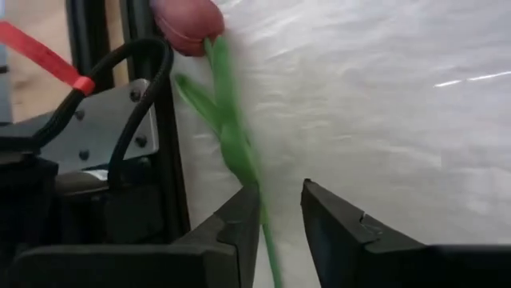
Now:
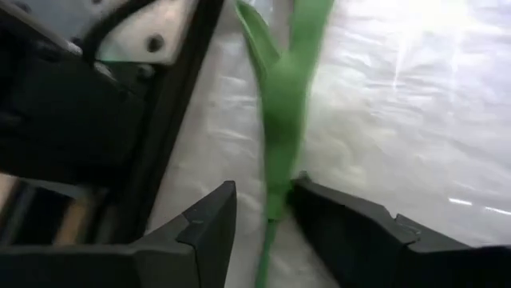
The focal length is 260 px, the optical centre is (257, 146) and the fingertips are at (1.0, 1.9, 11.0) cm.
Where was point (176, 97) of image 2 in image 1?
[172, 168]
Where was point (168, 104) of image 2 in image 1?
[170, 176]
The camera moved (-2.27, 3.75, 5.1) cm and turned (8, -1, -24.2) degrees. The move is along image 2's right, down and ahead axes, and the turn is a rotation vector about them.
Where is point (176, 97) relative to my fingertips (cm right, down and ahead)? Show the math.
Match in image 1: (172, 168)
Lens distortion: small
With the camera's turn undone = (172, 168) rotated by (-8, 1, 24.2) degrees = (167, 167)
Shift in y = 167 - 97 = 70 px
Pixels from centre = 167 - 146 = 21 px
Depth = (focal length * move down - pixels from centre * move ahead) / shift = (260 * 3.75 - 21 * 5.1) / 70 = (975 - 107.1) / 70 = 867.9 / 70 = 12.4 cm
Right of the camera = (x - centre x) * depth / focal length = (176 - 257) * 12.4 / 260 = -3.9 cm
Down from the camera = (y - centre y) * depth / focal length = (97 - 146) * 12.4 / 260 = -2.3 cm
Offset = (right, down, depth) - fingertips = (-3.9, -2.3, 12.4) - (1.0, 1.9, 11.0) = (-4.9, -4.2, 1.4) cm
Is that point where the fingertips would close? no
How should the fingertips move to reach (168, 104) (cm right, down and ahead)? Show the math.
Match in image 1: (170, 176)
Lens distortion: small
With the camera's turn undone = (170, 176) rotated by (-8, 1, 24.2) degrees = (161, 174)
Shift in y = 174 - 104 = 70 px
Pixels from centre = 174 - 146 = 28 px
Depth = (focal length * move down - pixels from centre * move ahead) / shift = (260 * 3.75 - 28 * 5.1) / 70 = (975 - 142.8) / 70 = 832.2 / 70 = 11.9 cm
Right of the camera = (x - centre x) * depth / focal length = (168 - 257) * 11.9 / 260 = -4.1 cm
Down from the camera = (y - centre y) * depth / focal length = (104 - 146) * 11.9 / 260 = -1.9 cm
Offset = (right, down, depth) - fingertips = (-4.1, -1.9, 11.9) - (1.0, 1.9, 11.0) = (-5.1, -3.8, 0.9) cm
Is that point where the fingertips would close? no
